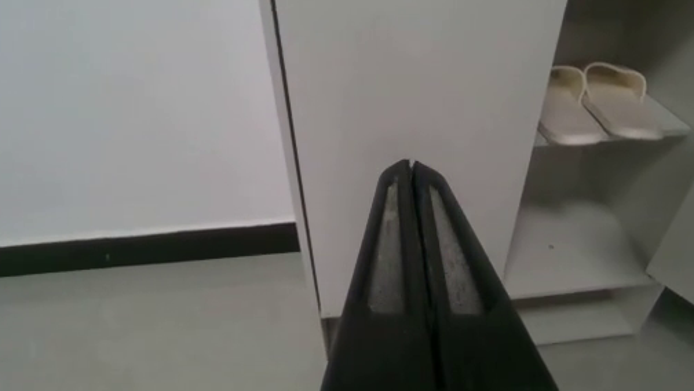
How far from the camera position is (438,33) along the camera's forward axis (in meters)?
0.337

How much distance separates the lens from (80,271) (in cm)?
80.3

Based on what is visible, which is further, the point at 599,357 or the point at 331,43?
the point at 599,357

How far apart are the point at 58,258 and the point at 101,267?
0.065 m

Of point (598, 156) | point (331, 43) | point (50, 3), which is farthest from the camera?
point (598, 156)

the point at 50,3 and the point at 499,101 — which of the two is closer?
the point at 499,101

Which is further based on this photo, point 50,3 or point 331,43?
point 50,3

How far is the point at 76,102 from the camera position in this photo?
24.69 inches

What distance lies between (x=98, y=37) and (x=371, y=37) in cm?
41.3

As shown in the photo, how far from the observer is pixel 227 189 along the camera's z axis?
72.7cm

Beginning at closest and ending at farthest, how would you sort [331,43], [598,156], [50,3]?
[331,43], [50,3], [598,156]

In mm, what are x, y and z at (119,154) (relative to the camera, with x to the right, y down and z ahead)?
(-331, -59, 679)

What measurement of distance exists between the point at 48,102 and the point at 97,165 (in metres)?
0.106

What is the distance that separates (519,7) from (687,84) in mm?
303

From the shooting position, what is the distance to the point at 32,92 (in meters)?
0.617

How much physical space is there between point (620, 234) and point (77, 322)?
0.832 metres

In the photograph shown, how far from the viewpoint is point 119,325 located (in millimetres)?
722

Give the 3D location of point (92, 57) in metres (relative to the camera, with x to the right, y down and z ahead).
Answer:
(-0.320, -0.175, 0.591)

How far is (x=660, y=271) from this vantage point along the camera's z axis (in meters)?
0.548

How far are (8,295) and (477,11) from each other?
0.850 m

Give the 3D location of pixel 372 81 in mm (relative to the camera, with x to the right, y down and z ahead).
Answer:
(20, -89, 355)

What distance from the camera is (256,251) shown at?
79.4 cm

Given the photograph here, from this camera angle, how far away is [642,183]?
0.581 metres
